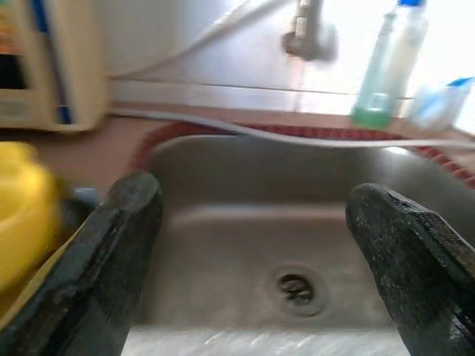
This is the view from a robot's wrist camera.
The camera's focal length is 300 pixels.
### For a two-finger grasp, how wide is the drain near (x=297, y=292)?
My estimate is 7.8 centimeters.

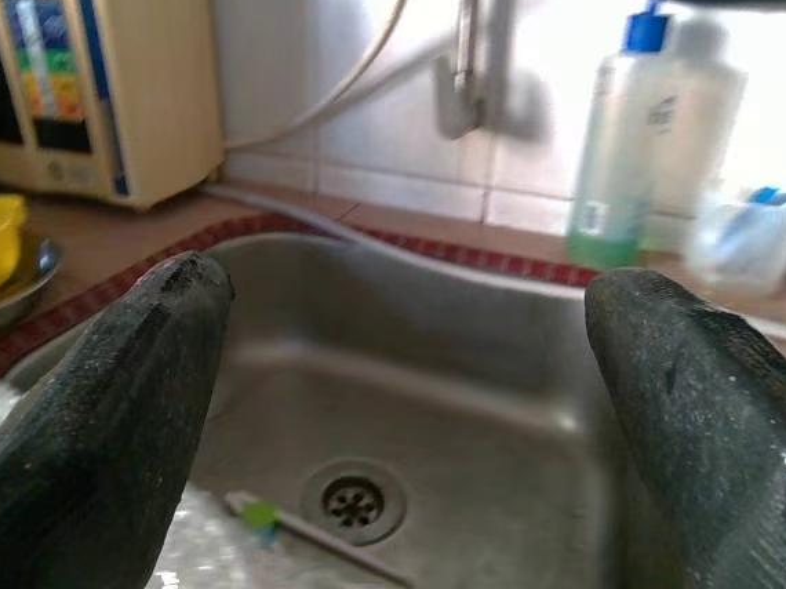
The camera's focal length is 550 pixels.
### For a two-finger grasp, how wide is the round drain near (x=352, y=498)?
My estimate is 8.5 centimeters.

